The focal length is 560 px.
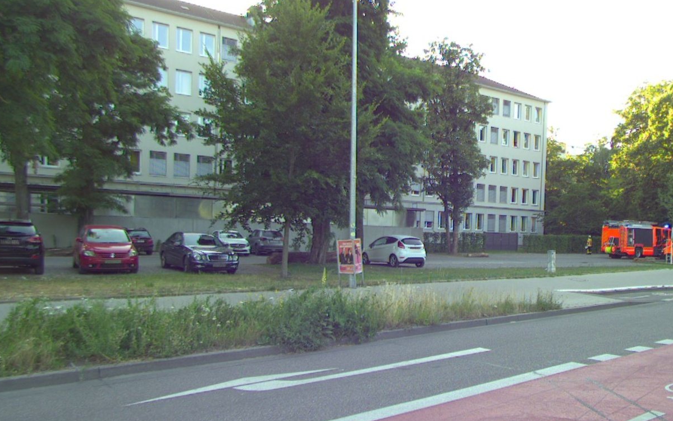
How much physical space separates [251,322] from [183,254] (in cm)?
1292

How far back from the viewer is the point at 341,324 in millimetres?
8516

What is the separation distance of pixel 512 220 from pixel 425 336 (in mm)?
58461

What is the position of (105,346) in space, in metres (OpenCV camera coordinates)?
(-2.75, 1.58, 6.91)

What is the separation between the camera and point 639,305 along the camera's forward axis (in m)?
13.2

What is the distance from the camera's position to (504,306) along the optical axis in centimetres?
1108

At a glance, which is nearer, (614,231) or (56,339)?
(56,339)

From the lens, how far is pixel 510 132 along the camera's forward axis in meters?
63.7

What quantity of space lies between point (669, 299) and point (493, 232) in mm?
36234

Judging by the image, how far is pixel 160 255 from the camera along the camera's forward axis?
2278 cm

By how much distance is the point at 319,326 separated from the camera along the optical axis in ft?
27.3

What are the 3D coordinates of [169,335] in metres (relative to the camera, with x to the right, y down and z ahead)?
(-2.10, 1.54, 7.27)

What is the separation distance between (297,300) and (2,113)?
912 centimetres

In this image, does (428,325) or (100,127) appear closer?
(428,325)

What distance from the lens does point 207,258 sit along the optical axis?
19725mm

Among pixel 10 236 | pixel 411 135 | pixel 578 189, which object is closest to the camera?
pixel 10 236

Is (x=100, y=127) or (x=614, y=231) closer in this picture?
(x=100, y=127)

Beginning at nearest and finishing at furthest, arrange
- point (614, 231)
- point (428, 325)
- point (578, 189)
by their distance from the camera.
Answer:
point (428, 325), point (614, 231), point (578, 189)

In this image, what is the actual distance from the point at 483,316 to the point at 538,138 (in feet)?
200

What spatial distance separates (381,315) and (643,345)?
406 centimetres

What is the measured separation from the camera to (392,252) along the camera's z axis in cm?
2555

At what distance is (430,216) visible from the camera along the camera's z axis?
190 feet

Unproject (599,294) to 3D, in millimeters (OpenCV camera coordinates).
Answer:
(7094, 2177, 14325)
